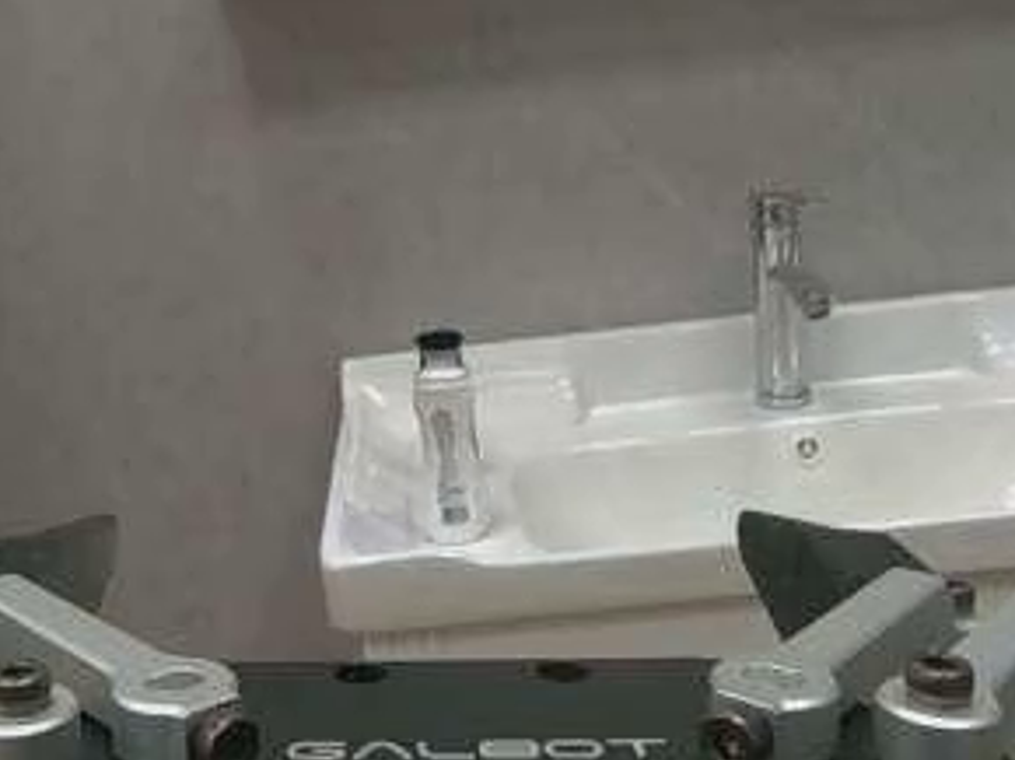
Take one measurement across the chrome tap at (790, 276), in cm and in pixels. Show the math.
Physical size ≈ 19.2 cm
Opposite edges: (789, 193), (794, 403)
Apparent size = √((794 − 789)² + (403 − 193)²) = 210 px
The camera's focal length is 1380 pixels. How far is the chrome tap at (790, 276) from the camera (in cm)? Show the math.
Depth = focal length × physical size ÷ apparent size = 1380 × 19.2 ÷ 210 = 126.2 cm
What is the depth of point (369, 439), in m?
1.204
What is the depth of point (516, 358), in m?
1.296
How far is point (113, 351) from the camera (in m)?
1.331
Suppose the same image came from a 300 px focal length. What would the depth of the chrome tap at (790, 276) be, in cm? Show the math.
Depth = focal length × physical size ÷ apparent size = 300 × 19.2 ÷ 210 = 27.4 cm
